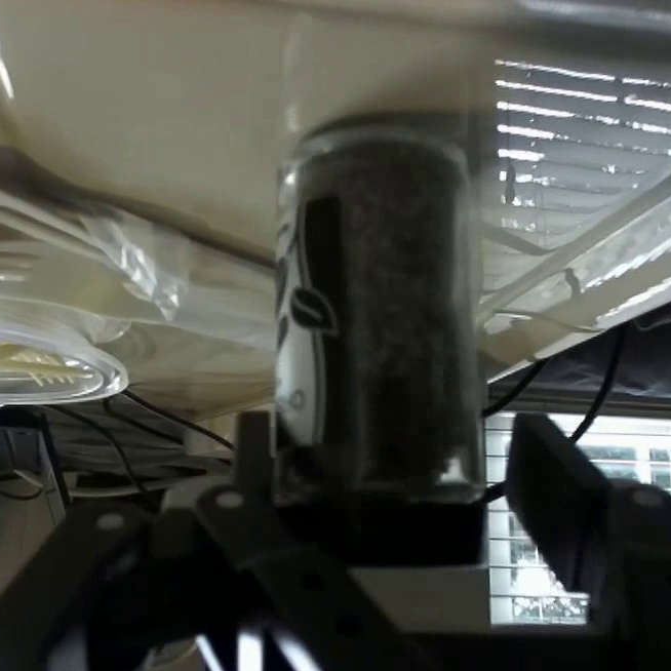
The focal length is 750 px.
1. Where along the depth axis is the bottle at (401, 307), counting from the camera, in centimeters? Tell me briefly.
The bottle at (401, 307) is at a depth of 14.3 centimeters.
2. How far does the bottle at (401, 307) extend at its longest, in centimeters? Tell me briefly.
The longest visible dimension of the bottle at (401, 307) is 7.7 centimeters.
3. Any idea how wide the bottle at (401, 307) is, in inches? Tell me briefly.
For the bottle at (401, 307), the width is 1.6 inches.
